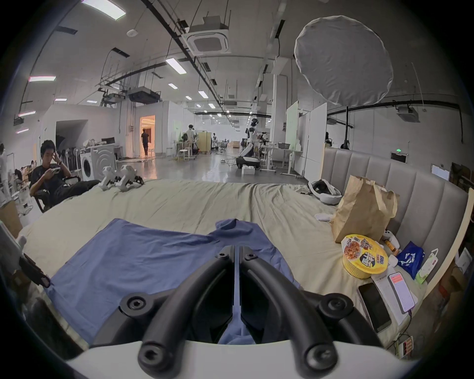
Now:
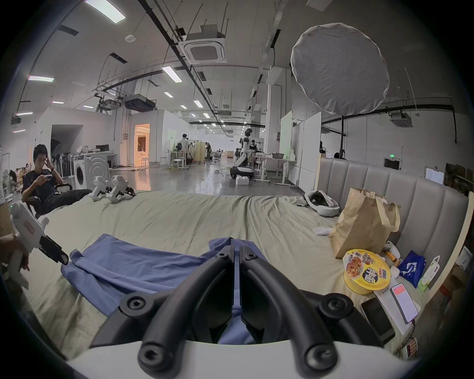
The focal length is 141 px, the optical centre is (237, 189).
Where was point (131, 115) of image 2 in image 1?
[136, 108]
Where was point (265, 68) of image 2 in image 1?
[270, 58]
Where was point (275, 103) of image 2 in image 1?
[281, 93]
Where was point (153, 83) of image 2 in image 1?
[157, 75]
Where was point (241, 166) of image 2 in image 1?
[247, 156]
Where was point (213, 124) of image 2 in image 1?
[219, 115]
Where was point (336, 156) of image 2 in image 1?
[342, 147]
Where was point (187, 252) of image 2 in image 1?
[195, 231]
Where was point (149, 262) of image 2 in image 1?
[159, 241]
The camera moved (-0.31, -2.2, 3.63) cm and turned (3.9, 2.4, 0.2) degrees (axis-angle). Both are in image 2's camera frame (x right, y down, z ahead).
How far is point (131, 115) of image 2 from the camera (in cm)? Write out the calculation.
Same point in image 1: (136, 108)
Lens distortion: too large to triangulate
Depth ≈ 541.2 cm
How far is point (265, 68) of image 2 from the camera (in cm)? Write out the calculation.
Same point in image 1: (270, 58)
Lens distortion: too large to triangulate
Depth ≈ 442.3 cm
